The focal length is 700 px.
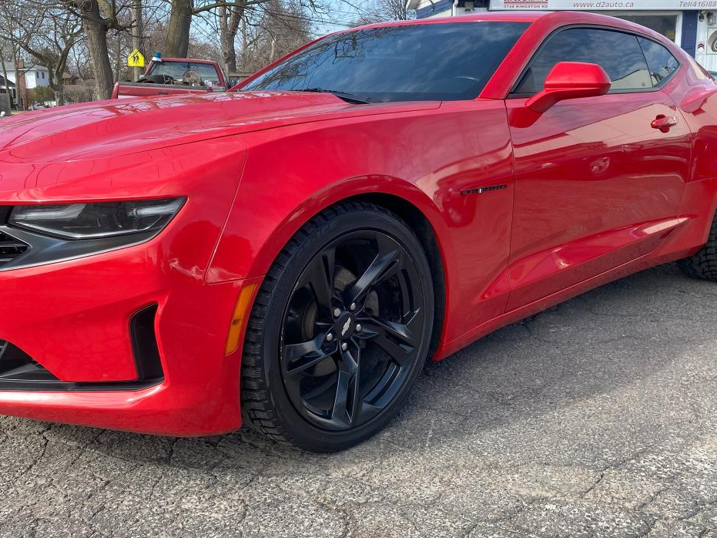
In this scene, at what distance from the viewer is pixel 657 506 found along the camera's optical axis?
201 centimetres

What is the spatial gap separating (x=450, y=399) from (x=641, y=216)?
139cm

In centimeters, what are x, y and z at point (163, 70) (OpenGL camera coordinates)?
(-377, 384, -1323)

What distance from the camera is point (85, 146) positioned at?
199cm

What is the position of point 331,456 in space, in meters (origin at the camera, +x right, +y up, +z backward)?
(-0.09, -0.59, -2.25)

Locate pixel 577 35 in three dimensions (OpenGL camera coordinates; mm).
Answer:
(1008, 1077, -3216)

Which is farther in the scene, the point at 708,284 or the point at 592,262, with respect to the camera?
the point at 708,284

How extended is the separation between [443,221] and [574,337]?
129 centimetres

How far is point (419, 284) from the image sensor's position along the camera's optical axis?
2359mm

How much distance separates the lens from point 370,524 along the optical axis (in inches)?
75.2

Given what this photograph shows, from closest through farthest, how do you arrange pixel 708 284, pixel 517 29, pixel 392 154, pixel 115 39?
pixel 392 154
pixel 517 29
pixel 708 284
pixel 115 39

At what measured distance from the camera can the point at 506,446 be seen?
7.62 feet

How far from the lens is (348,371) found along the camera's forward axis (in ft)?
7.33

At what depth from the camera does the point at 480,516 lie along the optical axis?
1.95m

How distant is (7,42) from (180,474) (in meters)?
61.4

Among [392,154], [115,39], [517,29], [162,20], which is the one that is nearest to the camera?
[392,154]

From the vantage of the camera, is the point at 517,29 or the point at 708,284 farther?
the point at 708,284

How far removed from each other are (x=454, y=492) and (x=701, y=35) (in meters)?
20.0

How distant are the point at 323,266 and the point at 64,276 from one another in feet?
2.40

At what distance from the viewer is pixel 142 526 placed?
188cm

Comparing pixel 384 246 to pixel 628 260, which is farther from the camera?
pixel 628 260

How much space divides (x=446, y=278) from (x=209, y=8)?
16760mm

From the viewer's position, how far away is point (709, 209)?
12.6 feet
